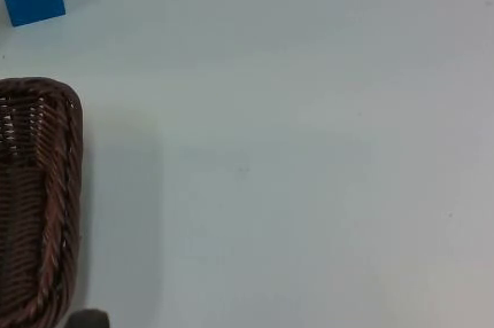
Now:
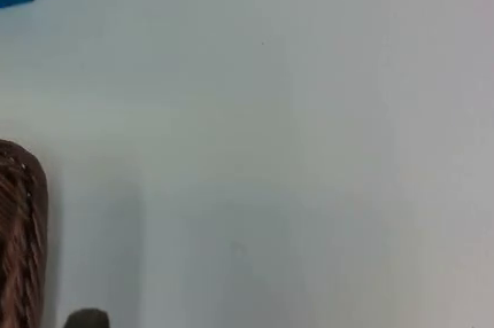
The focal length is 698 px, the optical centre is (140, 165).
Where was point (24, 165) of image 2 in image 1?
[63, 91]
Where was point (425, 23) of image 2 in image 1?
[389, 6]
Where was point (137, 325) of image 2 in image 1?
[160, 229]
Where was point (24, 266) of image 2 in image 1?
[65, 159]
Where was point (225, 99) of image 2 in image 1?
[227, 67]
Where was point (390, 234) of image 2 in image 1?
[373, 151]
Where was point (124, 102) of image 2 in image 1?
[142, 75]
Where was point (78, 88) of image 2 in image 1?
[104, 69]
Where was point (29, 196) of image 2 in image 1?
[67, 112]
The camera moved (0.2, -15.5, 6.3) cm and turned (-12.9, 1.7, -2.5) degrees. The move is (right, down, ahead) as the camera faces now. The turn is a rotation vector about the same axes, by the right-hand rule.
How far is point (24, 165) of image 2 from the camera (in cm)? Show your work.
Match in image 1: (63, 91)
Lens distortion: small
With the camera's turn undone = (63, 91) rotated by (12.9, -1.7, 2.5) degrees = (44, -79)
Shift in y = -79 - 165 = -244 px
Pixels from centre = -79 - 165 = -244 px
Depth = (focal length * move down - pixels from centre * move ahead) / shift = (698 * (-15.5) - (-244) * 6.3) / (-244) = (-10819 - (-1537.2)) / (-244) = -9281.8 / (-244) = 38.0 cm
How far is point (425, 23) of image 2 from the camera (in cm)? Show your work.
Match in image 1: (389, 6)
Lens distortion: small
With the camera's turn undone = (389, 6) rotated by (12.9, -1.7, 2.5) degrees = (395, -157)
Shift in y = -157 - 23 = -180 px
Pixels from centre = -157 - 165 = -322 px
Depth = (focal length * move down - pixels from centre * move ahead) / shift = (698 * (-15.5) - (-322) * 6.3) / (-180) = (-10819 - (-2028.6)) / (-180) = -8790.4 / (-180) = 48.8 cm
